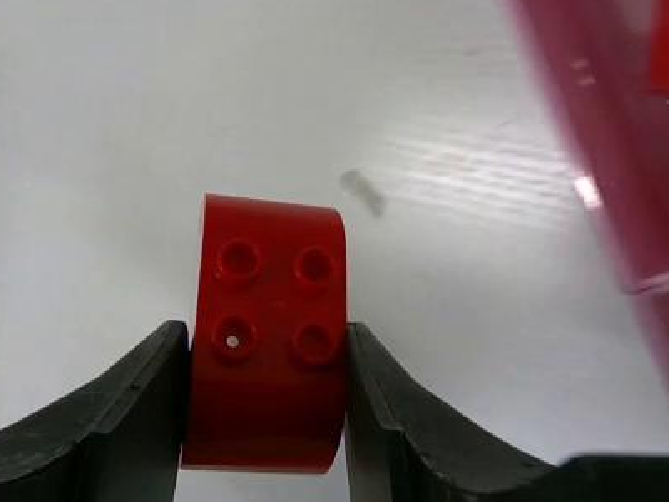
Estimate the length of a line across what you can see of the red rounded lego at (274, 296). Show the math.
True size ≈ 5.7 cm
Opposite edges: (260, 470), (283, 202)
Apparent size = √((283 - 260)² + (470 - 202)²) = 269 px
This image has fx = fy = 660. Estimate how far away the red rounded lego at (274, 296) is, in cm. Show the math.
Depth = focal length · true size / apparent size = 660 · 5.7 / 269 = 14.0 cm
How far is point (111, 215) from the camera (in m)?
0.47
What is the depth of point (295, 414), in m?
0.13
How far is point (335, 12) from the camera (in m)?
0.33
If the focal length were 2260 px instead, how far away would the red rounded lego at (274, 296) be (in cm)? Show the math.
Depth = focal length · true size / apparent size = 2260 · 5.7 / 269 = 47.9 cm
